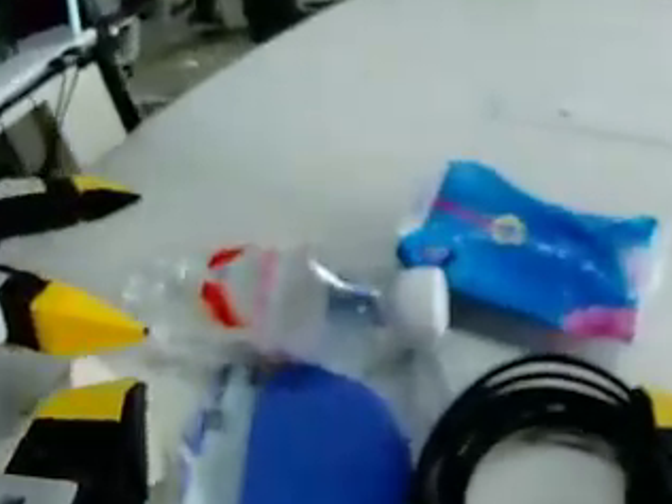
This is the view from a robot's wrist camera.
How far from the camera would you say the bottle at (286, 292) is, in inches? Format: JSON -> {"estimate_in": 7.8}
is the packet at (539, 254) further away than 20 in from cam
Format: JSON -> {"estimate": false}
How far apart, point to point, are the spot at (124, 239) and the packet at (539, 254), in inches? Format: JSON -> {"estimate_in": 12.9}
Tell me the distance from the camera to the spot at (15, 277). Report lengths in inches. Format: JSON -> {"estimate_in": 6.7}
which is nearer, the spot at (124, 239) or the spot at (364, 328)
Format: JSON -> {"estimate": "spot at (364, 328)"}
